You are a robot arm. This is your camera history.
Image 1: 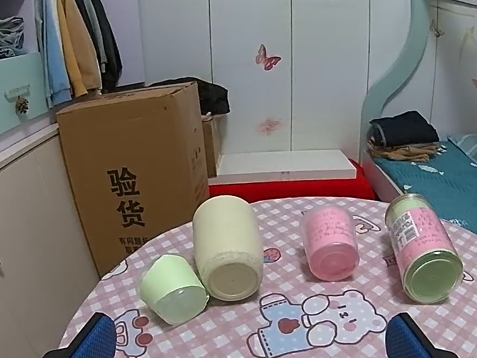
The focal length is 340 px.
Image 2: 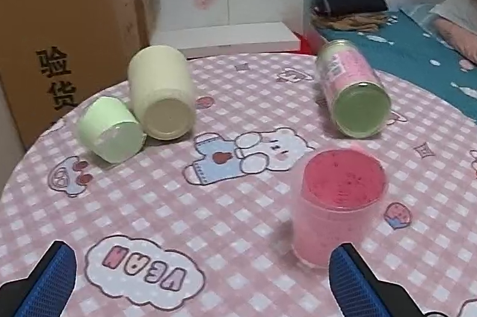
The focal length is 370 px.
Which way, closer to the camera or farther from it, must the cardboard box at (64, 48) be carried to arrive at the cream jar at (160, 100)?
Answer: closer
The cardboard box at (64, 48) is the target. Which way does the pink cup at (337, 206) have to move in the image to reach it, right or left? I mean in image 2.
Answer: left
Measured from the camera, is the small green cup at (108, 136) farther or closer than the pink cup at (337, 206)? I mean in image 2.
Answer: farther
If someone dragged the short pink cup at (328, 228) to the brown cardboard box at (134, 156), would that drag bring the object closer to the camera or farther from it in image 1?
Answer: farther
